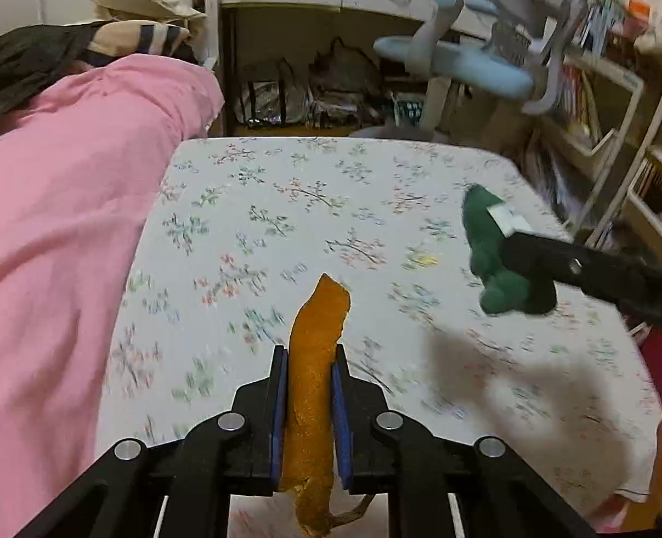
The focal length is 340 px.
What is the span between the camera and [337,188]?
0.370m

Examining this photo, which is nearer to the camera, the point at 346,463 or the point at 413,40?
the point at 346,463

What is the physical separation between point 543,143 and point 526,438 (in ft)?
3.399

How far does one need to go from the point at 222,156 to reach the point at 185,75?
0.973 ft

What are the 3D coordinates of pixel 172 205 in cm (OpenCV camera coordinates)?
(-16.0, -6.5, 31.2)

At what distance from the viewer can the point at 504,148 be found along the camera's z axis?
98.9cm

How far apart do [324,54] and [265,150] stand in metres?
1.363

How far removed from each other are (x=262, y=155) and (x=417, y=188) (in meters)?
0.194

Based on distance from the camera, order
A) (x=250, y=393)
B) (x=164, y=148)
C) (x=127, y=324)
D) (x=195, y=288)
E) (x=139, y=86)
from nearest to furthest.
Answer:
(x=250, y=393) → (x=127, y=324) → (x=195, y=288) → (x=164, y=148) → (x=139, y=86)

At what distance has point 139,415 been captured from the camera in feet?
0.567

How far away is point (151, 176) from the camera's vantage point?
0.346m

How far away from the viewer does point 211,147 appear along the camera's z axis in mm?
398

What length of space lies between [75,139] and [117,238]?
19.1 centimetres

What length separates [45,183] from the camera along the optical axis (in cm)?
23.6

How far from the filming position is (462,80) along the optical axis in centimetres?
62.7

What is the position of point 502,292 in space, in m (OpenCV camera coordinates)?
(0.083, 0.011, 0.149)

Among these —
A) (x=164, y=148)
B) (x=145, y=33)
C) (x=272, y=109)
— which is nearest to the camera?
(x=164, y=148)

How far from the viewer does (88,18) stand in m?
0.636

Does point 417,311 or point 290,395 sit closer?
point 290,395

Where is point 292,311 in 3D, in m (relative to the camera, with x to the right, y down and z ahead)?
(-0.029, 0.032, 0.251)

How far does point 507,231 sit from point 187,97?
0.543m

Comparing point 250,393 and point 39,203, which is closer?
point 250,393

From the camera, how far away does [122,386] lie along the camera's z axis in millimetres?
182
